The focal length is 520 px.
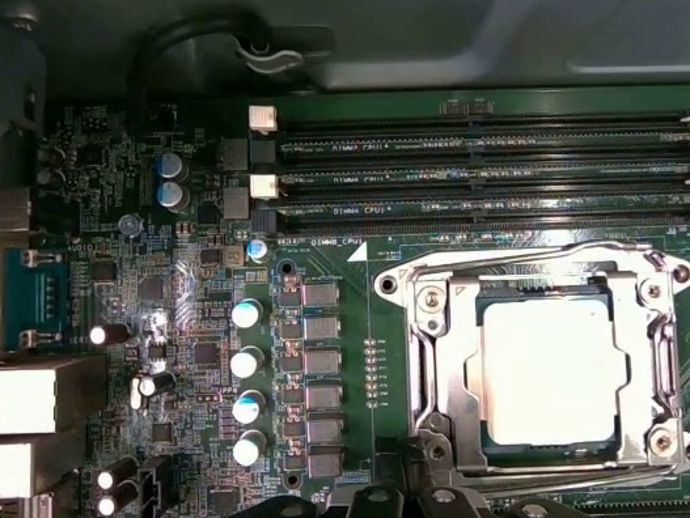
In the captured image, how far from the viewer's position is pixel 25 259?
161 millimetres

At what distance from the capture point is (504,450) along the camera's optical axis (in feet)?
0.515

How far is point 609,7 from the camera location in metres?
0.125

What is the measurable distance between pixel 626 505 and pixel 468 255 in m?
0.092

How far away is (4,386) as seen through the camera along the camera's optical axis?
0.447 ft

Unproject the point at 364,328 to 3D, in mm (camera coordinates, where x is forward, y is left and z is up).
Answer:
(164, -6, -22)

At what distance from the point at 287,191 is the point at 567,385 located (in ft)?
0.340

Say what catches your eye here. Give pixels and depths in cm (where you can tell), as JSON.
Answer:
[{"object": "thin wire lever", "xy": [532, 255]}, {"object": "cpu cover", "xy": [437, 374], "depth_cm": 15.8}]

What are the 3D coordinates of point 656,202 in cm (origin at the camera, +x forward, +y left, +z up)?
(16.2, -10.0, 1.8)

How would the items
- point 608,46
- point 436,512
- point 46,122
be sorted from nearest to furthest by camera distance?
point 436,512, point 608,46, point 46,122

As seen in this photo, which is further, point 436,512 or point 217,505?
point 217,505

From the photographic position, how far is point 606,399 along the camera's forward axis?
154 millimetres

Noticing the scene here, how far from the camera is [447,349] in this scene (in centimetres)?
15.7

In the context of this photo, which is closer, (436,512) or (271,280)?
(436,512)

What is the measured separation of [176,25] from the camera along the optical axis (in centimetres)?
12.7

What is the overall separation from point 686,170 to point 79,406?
19.8 cm

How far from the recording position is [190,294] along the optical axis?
6.54 inches

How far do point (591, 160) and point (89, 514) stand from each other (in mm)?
192
